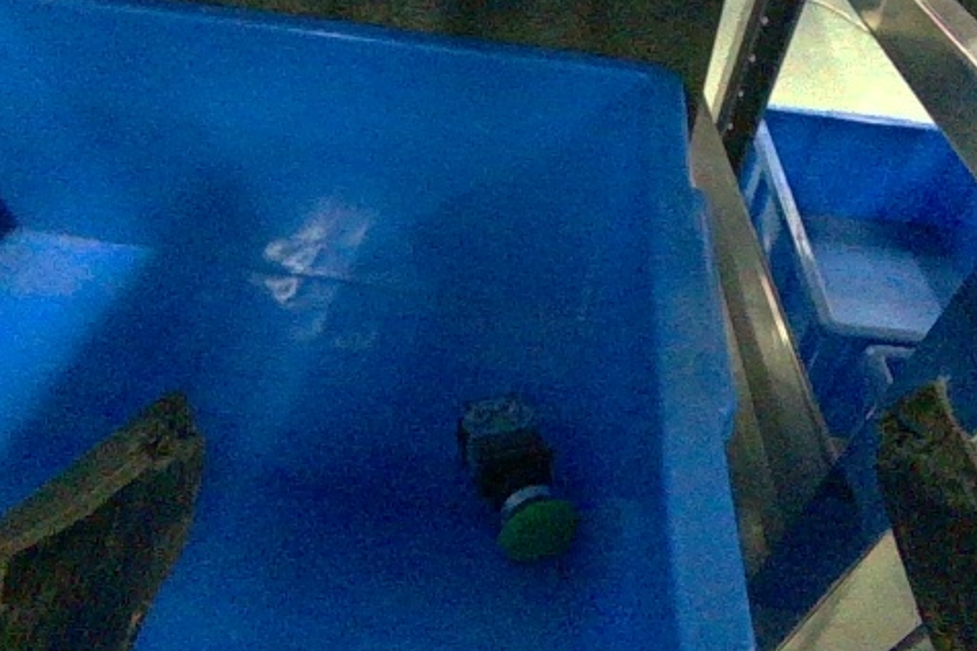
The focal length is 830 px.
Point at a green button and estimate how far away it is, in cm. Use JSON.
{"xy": [538, 530], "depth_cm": 35.8}
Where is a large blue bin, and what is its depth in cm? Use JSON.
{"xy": [91, 206], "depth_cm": 51.3}
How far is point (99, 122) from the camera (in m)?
0.473
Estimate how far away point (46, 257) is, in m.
0.514
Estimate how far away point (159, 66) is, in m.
0.444
